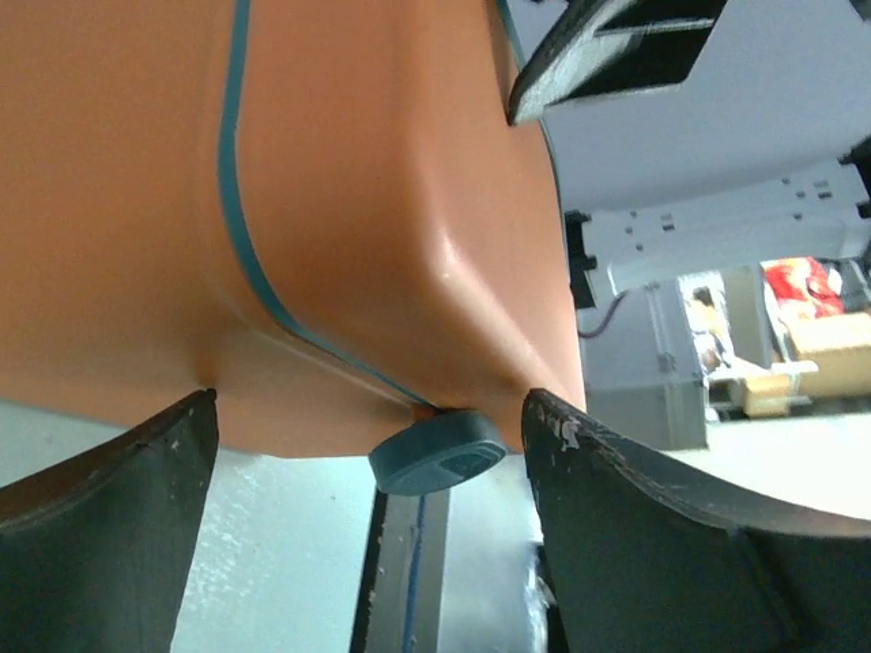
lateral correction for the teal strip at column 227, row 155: left by 2 cm
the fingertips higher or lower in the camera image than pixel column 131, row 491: higher
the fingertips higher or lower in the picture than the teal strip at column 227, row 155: lower
